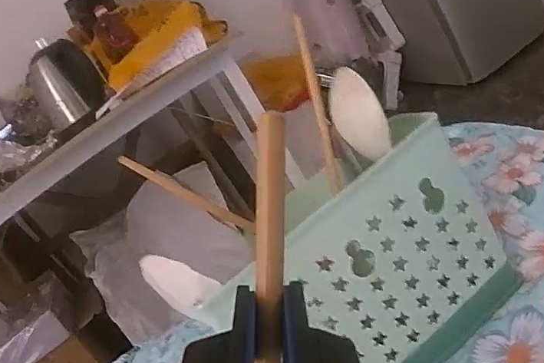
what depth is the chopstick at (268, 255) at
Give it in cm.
11.3 cm

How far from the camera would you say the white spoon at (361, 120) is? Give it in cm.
26.5 cm

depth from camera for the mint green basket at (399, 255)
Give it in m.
0.269 m

